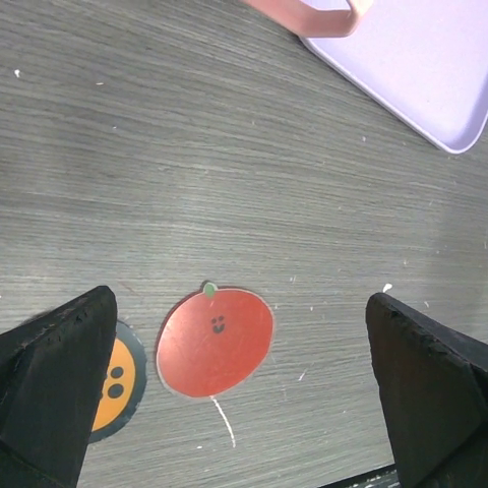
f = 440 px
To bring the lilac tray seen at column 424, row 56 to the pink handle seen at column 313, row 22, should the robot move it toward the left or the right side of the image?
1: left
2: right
1: left

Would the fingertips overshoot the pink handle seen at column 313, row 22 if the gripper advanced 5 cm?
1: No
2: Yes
1: No

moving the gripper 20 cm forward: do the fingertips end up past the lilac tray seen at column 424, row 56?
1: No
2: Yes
1: No

